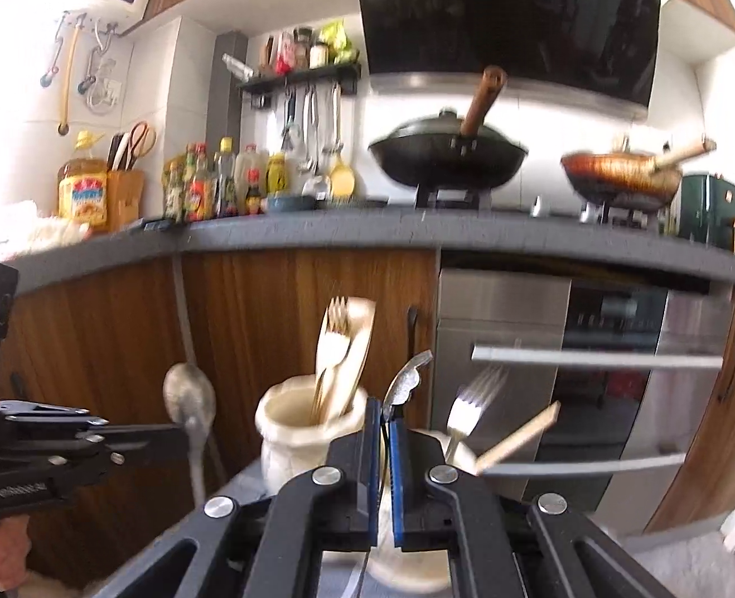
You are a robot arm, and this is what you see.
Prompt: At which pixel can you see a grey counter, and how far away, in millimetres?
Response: (328, 227), 477 mm

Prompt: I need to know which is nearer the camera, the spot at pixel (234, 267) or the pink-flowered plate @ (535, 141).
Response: Not in view

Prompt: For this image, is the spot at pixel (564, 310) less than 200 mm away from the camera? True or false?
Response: False

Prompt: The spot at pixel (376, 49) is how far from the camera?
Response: 808 mm

